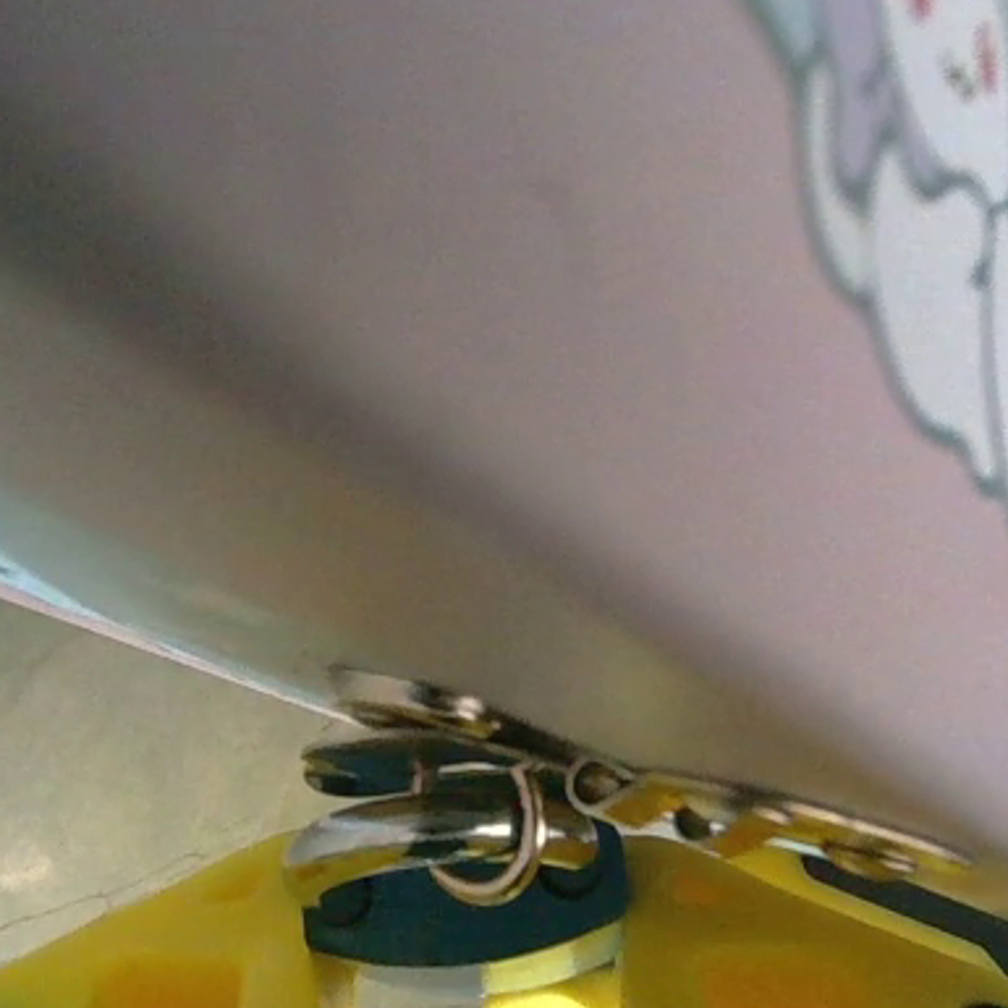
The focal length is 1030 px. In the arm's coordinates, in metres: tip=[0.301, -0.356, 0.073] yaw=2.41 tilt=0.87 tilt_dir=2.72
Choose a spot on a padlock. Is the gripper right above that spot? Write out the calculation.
Padlock: pixel (459, 828)
Going straight down, the gripper lands at: (161, 743)
Offset right in the picture ≈ -0.014 m, ignoring height (the point only appears right of the landing spot because of the viewpoint)
Offset up in the picture ≈ 0.017 m, ignoring height (the point only appears below the landing spot because of the viewpoint)
Picture right, in the arm's axes = (cos(yaw), sin(yaw)) = (cos(2.41), sin(2.41)) = (-0.744, 0.668)
Picture up, in the arm's axes = (-sin(yaw), cos(yaw)) = (-0.668, -0.744)
Move = offset right × picture right + offset up × picture up = -0.014 × (-0.744, 0.668) + 0.017 × (-0.668, -0.744) = (-0.001, -0.022) m
New position = tip + move = (0.301, -0.356) + (-0.001, -0.022) = (0.300, -0.378) m
Length of the move = √((-0.001)² + (-0.022)²) = 0.022 m
Lined up (within 0.02 m)? 0.022 ≥ 0.02, so no
